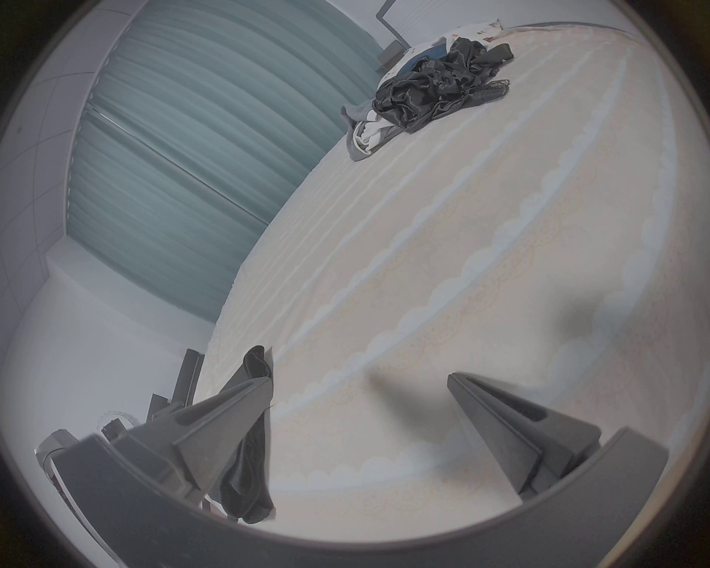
Measured from the camera, point (265, 136) is 111.6 centimetres away.
The camera depth at point (473, 444) is 6.2 centimetres.
Looking through the camera, point (209, 186) is about 121.6 centimetres away.
The depth of point (408, 298) is 13.4 centimetres.
